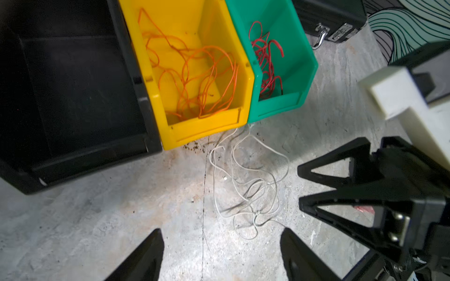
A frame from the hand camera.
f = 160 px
Query: Suppose the lens faces south horizontally: is the black bin at (x=77, y=117) more to the east or west of the image centre?
Result: east
Query: If this photo were placed immediately to the left of another photo, would the green bin at (x=296, y=67) be closer to the join than to this photo's outer edge?
Result: yes
